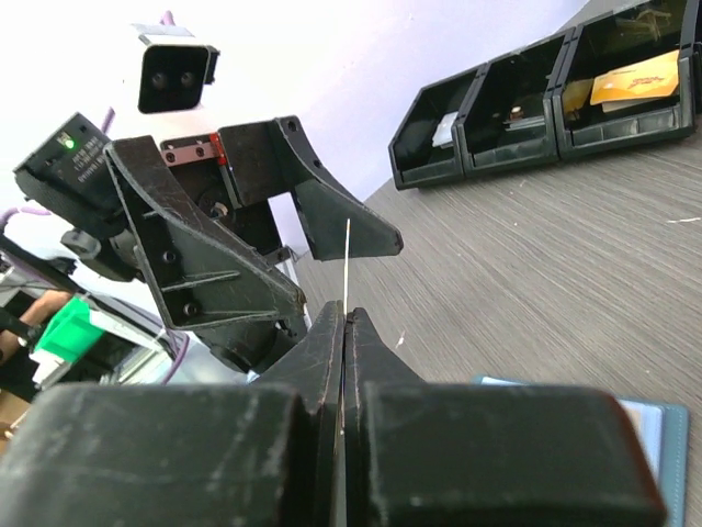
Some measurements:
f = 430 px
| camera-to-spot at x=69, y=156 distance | 26.4 centimetres |
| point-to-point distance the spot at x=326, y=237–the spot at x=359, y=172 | 51.8 centimetres |
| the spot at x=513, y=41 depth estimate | 74.1 centimetres |
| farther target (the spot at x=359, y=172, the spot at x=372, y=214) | the spot at x=359, y=172 |
